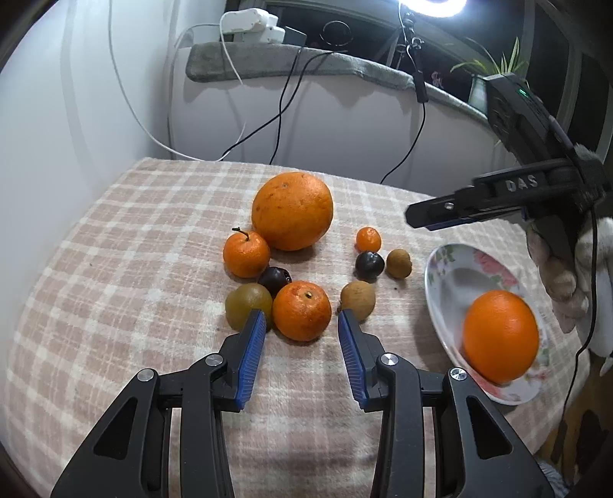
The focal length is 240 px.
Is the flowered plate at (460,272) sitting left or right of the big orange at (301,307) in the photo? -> right
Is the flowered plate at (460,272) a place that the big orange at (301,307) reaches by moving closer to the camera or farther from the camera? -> farther
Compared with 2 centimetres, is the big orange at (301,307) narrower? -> no
